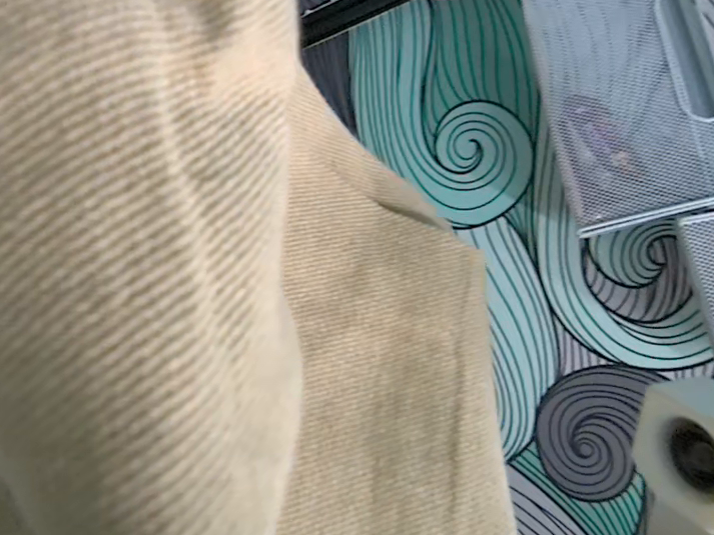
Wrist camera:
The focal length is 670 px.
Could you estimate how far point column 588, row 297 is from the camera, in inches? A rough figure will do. 33 inches
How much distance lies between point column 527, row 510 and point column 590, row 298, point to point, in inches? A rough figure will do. 9 inches
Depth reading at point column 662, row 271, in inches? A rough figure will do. 31 inches
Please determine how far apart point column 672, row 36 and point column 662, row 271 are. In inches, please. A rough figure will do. 9 inches
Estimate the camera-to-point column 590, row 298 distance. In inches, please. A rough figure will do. 32 inches
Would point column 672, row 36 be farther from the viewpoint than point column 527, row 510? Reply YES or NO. NO
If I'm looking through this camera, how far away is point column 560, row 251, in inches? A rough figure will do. 33 inches
